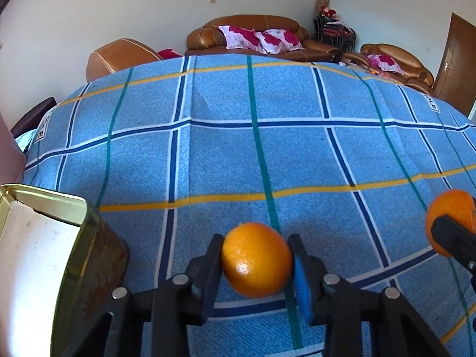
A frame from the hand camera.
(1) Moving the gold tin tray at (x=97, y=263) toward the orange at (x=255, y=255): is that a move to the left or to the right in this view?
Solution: right
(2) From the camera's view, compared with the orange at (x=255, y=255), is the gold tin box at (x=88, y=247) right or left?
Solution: left
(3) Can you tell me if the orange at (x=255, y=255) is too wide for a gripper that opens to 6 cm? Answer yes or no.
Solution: no
